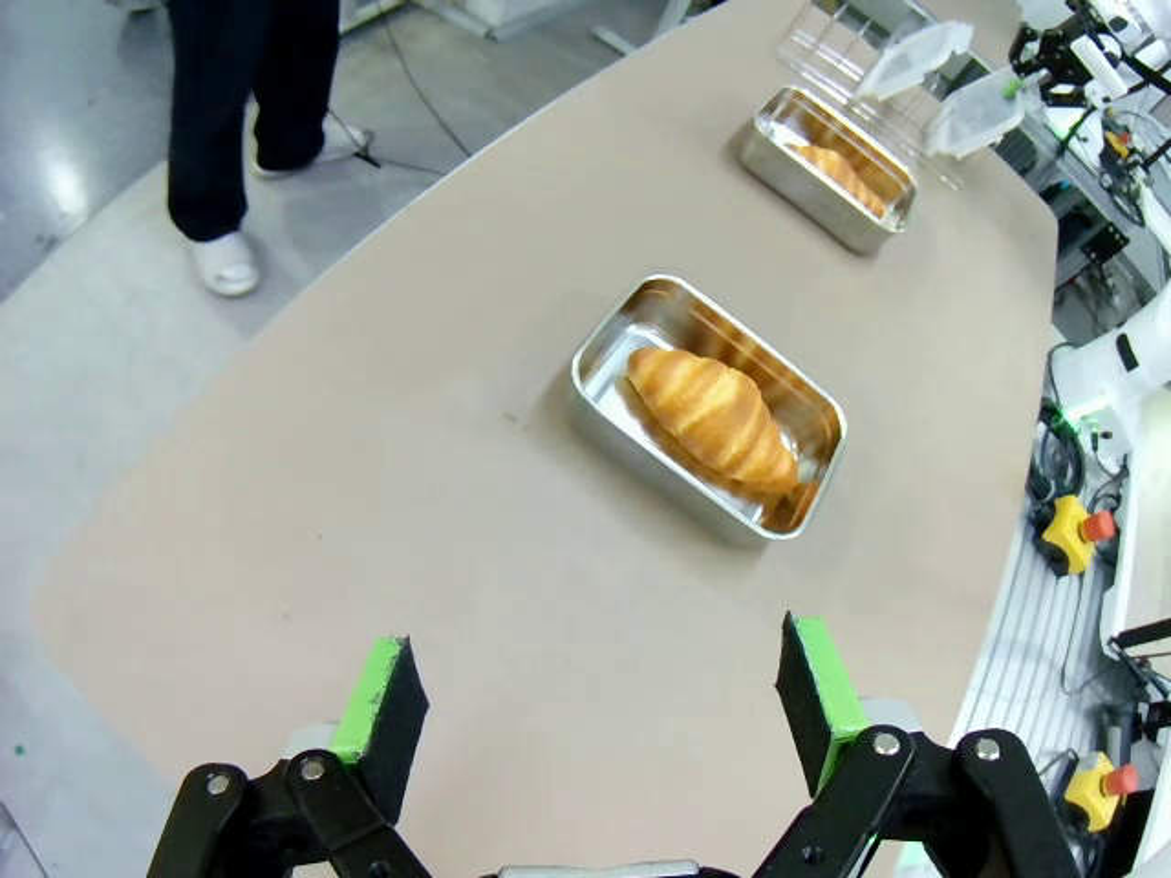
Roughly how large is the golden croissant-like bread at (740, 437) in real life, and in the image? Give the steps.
Real size: about 14.0 cm
Opposite edges: (650, 347), (790, 487)
Apparent size = sqrt((790 - 650)^2 + (487 - 347)^2) = 198 px
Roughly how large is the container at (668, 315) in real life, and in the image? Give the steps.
Real size: about 19.0 cm
Opposite edges: (597, 328), (818, 500)
Apparent size = sqrt((818 - 597)^2 + (500 - 328)^2) = 280 px
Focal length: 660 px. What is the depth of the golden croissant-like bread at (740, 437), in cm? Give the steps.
Depth = focal length * real size / apparent size = 660 * 14.0 / 198 = 46.7 cm
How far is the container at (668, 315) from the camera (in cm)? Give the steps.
Depth = focal length * real size / apparent size = 660 * 19.0 / 280 = 44.8 cm
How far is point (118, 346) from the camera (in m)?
1.220
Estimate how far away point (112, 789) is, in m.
0.895
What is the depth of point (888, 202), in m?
0.622
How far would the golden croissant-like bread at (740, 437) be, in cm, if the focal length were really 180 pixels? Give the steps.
Depth = focal length * real size / apparent size = 180 * 14.0 / 198 = 12.7 cm
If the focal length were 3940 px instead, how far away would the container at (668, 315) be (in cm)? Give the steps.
Depth = focal length * real size / apparent size = 3940 * 19.0 / 280 = 267.4 cm
